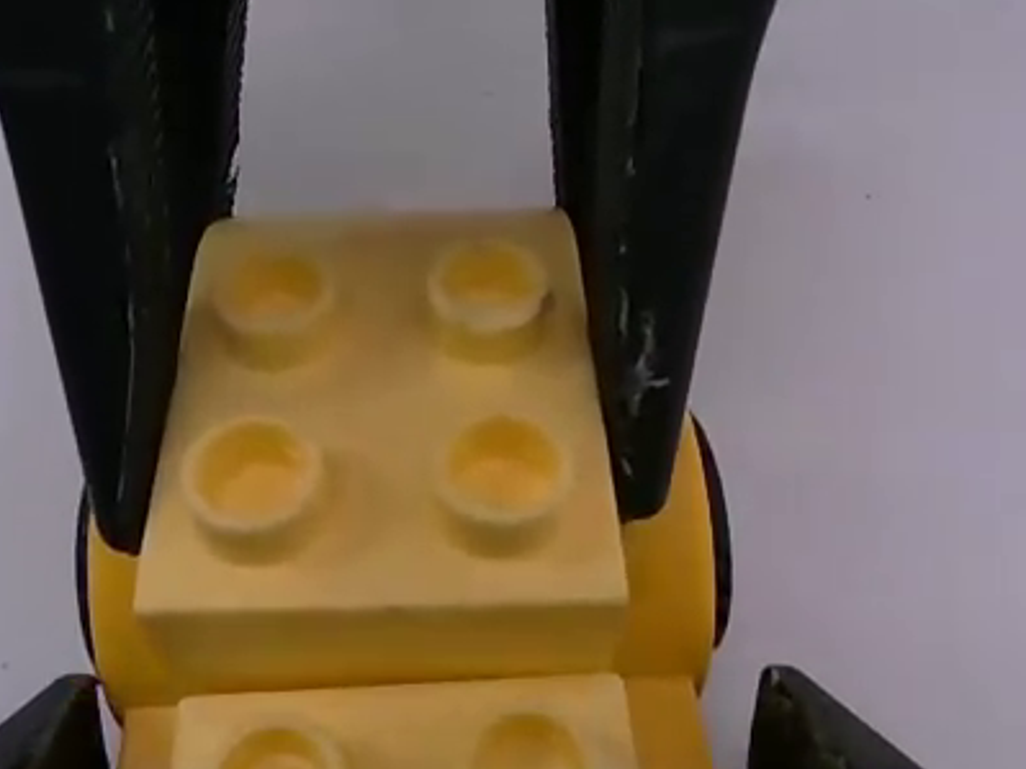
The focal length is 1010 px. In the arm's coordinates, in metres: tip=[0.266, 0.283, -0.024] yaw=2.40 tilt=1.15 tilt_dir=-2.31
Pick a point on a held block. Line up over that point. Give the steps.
Held block: pixel (374, 505)
Going straight down, the gripper lands at: (434, 731)
Offset right in the picture ~ -0.004 m
Offset up in the picture ~ 0.003 m
Picture right, in the arm's axes = (cos(yaw), sin(yaw)) = (cos(2.40), sin(2.40)) = (-0.737, 0.675)
Picture up, in the arm's axes = (-sin(yaw), cos(yaw)) = (-0.675, -0.737)
Move = offset right * picture right + offset up * picture up = -0.004 * (-0.737, 0.675) + 0.003 * (-0.675, -0.737) = (0.001, -0.005) m
Target = tip + move = (0.266, 0.283) + (0.001, -0.005) = (0.267, 0.278) m
Length of the move = sqrt(0.001**2 + (-0.005)**2) = 0.005 m
Lined up already (within 0.02 m)? 0.005 < 0.02, so yes
